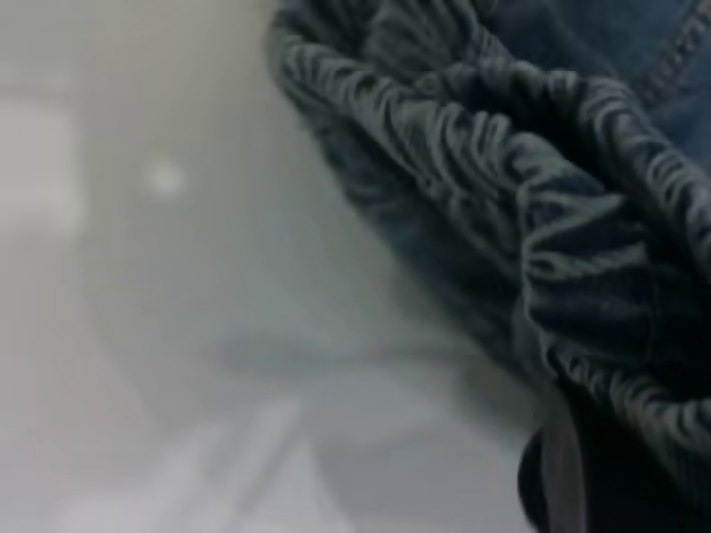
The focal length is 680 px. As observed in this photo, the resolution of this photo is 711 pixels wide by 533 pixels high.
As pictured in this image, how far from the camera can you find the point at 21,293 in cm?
15.8

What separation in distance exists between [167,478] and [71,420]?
1.12 inches

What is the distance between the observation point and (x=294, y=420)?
0.615ft

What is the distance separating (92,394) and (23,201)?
0.049 m

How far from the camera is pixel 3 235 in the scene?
15.4cm

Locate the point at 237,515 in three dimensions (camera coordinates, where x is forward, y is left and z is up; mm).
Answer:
(185, 34, -65)

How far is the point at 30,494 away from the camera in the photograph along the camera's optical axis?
0.164 meters

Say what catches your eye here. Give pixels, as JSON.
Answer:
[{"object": "waistband", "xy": [533, 212]}]

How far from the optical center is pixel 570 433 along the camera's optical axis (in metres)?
0.109

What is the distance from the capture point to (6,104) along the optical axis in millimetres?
151

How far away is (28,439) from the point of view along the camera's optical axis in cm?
16.3

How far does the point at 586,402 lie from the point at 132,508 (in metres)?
0.118

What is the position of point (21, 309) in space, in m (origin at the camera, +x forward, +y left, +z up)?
(0.159, 0.079, -0.008)

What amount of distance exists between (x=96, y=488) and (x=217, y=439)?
0.101 ft

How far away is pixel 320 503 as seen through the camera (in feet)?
0.634
